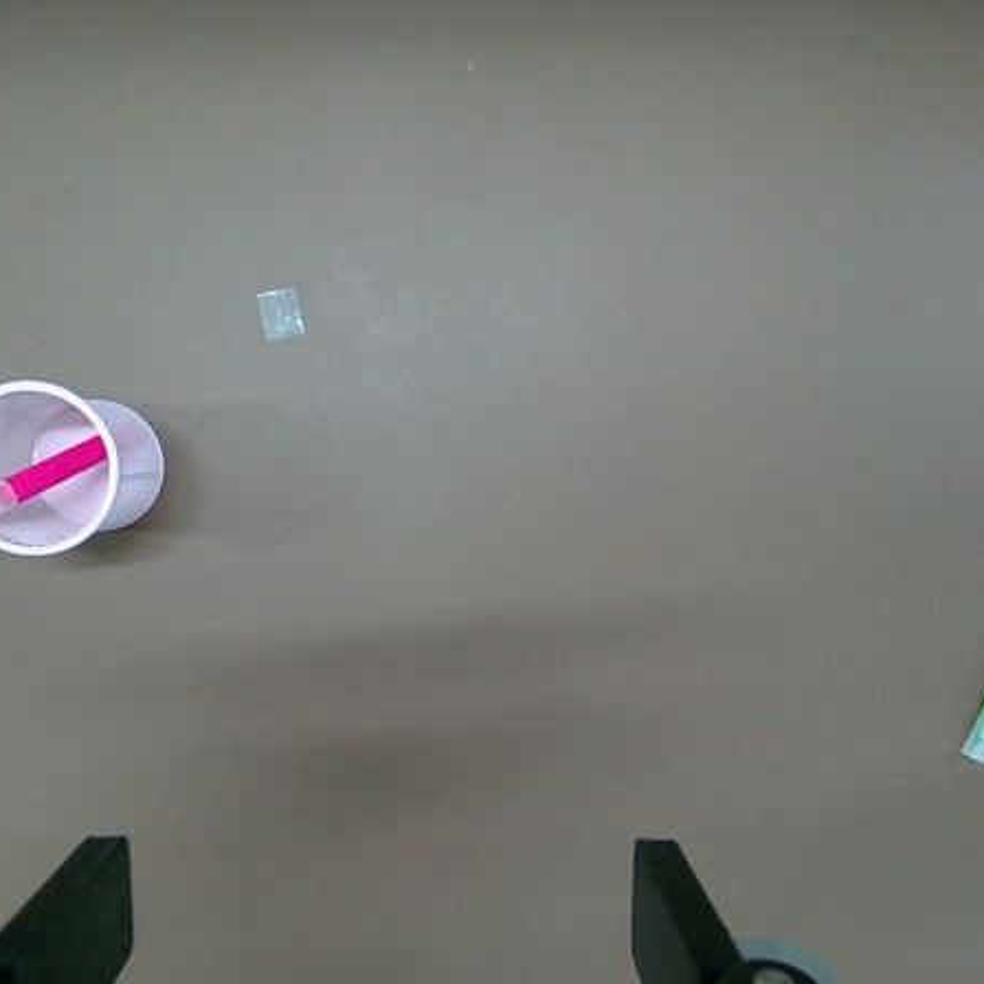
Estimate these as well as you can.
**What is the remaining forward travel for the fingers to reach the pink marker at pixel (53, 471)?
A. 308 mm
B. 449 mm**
A

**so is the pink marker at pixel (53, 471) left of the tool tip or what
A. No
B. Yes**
B

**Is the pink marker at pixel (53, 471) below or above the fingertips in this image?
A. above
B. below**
A

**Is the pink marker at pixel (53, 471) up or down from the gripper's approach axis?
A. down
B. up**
B

